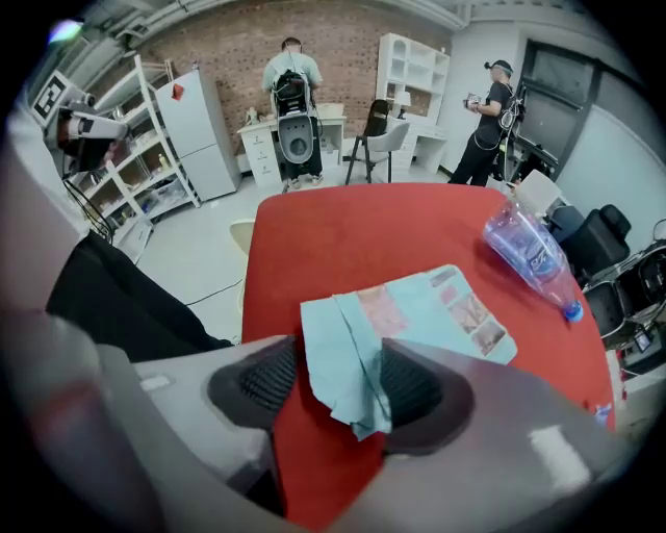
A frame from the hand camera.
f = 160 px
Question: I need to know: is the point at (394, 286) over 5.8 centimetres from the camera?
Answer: yes

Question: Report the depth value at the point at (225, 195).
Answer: 176.1 centimetres

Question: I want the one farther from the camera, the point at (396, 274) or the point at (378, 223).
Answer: the point at (378, 223)

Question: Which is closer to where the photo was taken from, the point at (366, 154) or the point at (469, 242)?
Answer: the point at (469, 242)

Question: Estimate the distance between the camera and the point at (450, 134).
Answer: 163.4 centimetres

